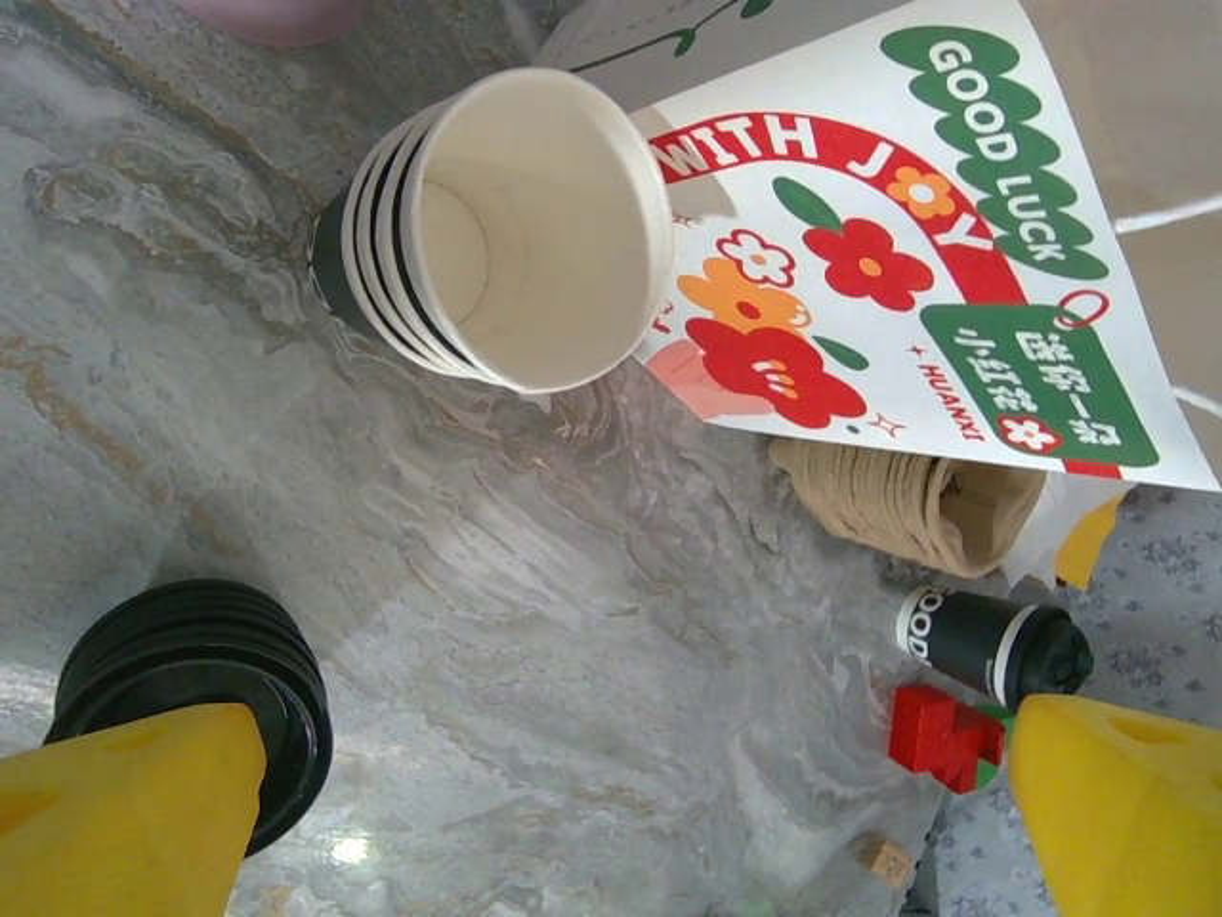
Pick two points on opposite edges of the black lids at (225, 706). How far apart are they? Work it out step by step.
Physical size ≈ 10.1 cm
Edge pixels: (89, 631), (329, 764)
Size in the image = √((329 − 89)² + (764 − 631)²) = 274 px
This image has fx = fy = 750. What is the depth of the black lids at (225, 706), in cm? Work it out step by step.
Distance from the camera = focal length × physical size ÷ size in the image = 750 × 10.1 ÷ 274 = 27.6 cm
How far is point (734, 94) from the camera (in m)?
0.209
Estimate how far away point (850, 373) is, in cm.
32.8
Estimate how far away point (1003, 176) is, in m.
0.192
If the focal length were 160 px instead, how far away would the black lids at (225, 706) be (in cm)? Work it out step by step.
Distance from the camera = focal length × physical size ÷ size in the image = 160 × 10.1 ÷ 274 = 5.9 cm
